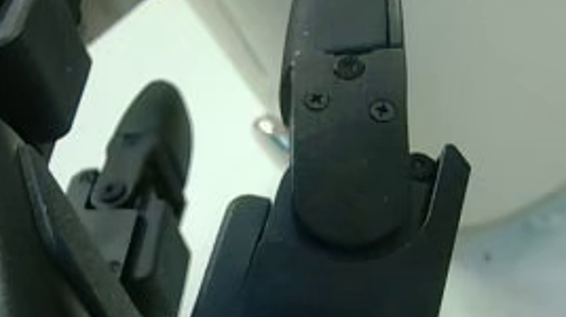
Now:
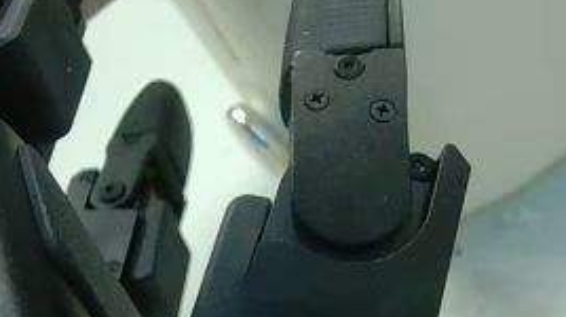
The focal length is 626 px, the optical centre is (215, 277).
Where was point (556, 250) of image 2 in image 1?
out of view
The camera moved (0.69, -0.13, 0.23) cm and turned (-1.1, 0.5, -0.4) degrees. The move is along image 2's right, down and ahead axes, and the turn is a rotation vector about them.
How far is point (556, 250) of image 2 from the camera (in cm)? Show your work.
Match in image 1: out of view, so can't triangulate
Depth by eye ≈ 15.4 cm
